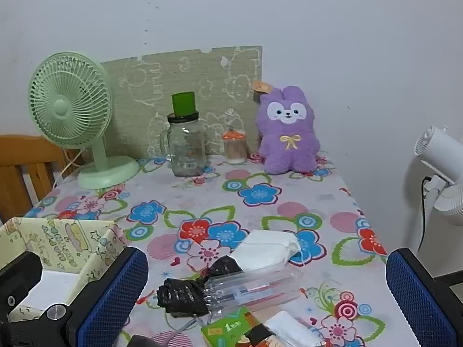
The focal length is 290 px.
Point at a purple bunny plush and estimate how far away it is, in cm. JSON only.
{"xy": [289, 131], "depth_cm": 63.5}
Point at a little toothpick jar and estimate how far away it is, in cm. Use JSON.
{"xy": [235, 144], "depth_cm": 68.0}
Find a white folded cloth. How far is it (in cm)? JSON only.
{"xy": [268, 250], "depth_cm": 36.2}
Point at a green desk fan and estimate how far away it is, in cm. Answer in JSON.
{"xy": [74, 114], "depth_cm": 48.8}
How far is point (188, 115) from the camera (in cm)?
60.1
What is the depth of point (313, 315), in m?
0.291
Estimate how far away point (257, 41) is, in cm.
67.1
